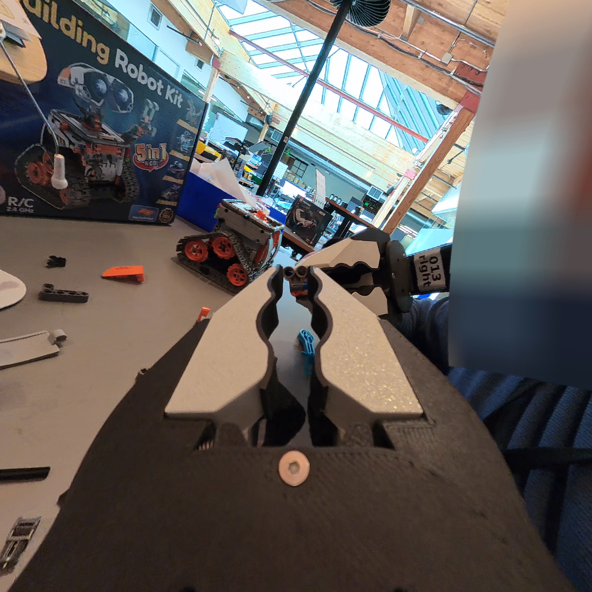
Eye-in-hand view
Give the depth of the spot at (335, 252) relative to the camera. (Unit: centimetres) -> 17.7 cm or so.
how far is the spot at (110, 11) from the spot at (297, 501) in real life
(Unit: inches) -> Just about 298.1 in.
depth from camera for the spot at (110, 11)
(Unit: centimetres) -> It's roughly 446.7 cm from the lens.
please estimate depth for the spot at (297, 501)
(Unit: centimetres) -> Depth: 4.5 cm.
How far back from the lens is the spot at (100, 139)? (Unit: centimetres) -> It's about 31.6 cm away.
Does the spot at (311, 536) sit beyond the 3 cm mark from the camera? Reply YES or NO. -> YES.
